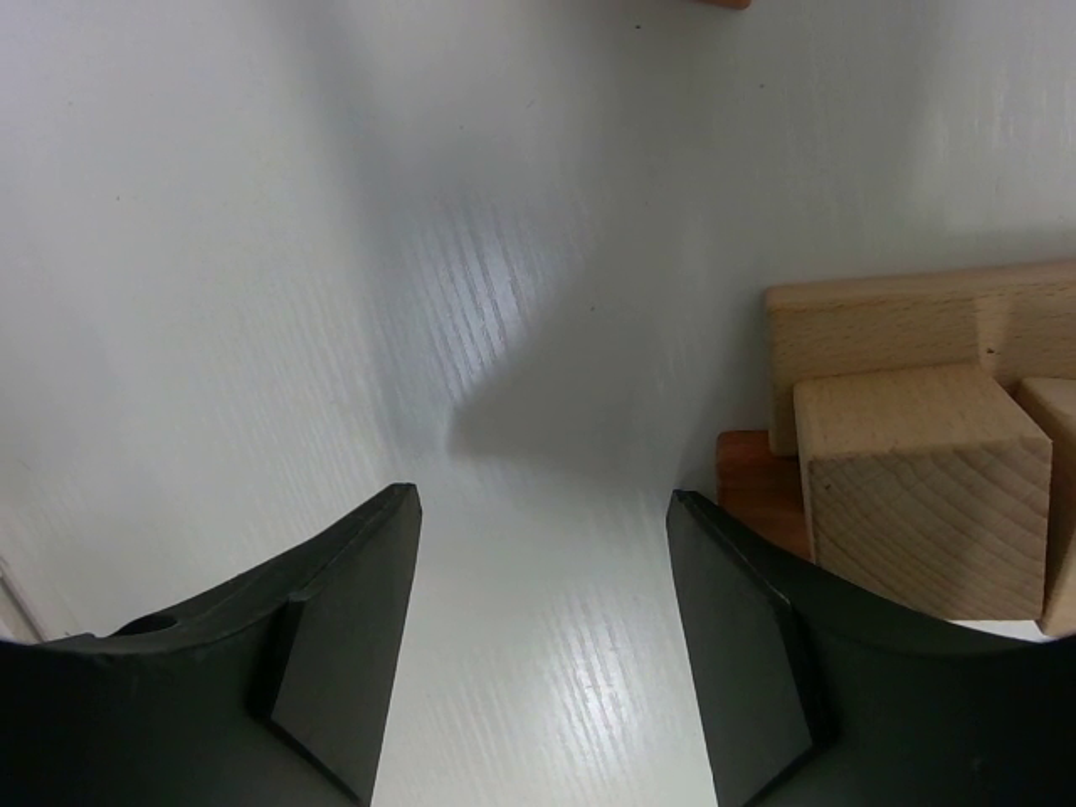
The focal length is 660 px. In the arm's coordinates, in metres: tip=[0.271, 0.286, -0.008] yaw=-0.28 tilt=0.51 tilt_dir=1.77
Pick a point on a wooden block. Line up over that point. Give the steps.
Wooden block: at (925, 463)
Going straight down, the gripper lands at: (548, 486)
Gap right in the image ≈ 0.064 m
Gap up in the image ≈ 0.036 m
Image right, in the arm's axes = (cos(yaw), sin(yaw)) = (cos(-0.28), sin(-0.28)) = (0.961, -0.276)
Image up, in the arm's axes = (-sin(yaw), cos(yaw)) = (0.276, 0.961)
Move = gap right * image right + gap up * image up = 0.064 * (0.961, -0.276) + 0.036 * (0.276, 0.961) = (0.071, 0.017) m
Goal = tip + move = (0.271, 0.286) + (0.071, 0.017) = (0.342, 0.303) m
Length of the move = sqrt(0.071^2 + 0.017^2) = 0.073 m
Already lined up (within 0.02 m)? 0.073 >= 0.02, so no
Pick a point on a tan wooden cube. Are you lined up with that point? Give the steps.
Tan wooden cube: at (1048, 399)
Going straight down, the gripper lands at: (548, 486)
Gap right in the image ≈ 0.085 m
Gap up in the image ≈ 0.041 m
Image right, in the arm's axes = (cos(yaw), sin(yaw)) = (cos(-0.28), sin(-0.28)) = (0.961, -0.276)
Image up, in the arm's axes = (-sin(yaw), cos(yaw)) = (0.276, 0.961)
Move = gap right * image right + gap up * image up = 0.085 * (0.961, -0.276) + 0.041 * (0.276, 0.961) = (0.093, 0.016) m
Goal = tip + move = (0.271, 0.286) + (0.093, 0.016) = (0.364, 0.302) m
Length of the move = sqrt(0.093^2 + 0.016^2) = 0.094 m
Lined up (within 0.02 m)? 0.094 >= 0.02, so no
